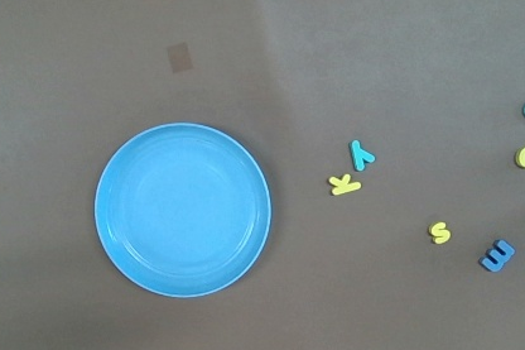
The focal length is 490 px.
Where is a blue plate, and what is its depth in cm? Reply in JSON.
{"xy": [184, 210], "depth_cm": 57.0}
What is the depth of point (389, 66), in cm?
55.3
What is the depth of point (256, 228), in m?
0.56
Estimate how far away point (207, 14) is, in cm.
54.4
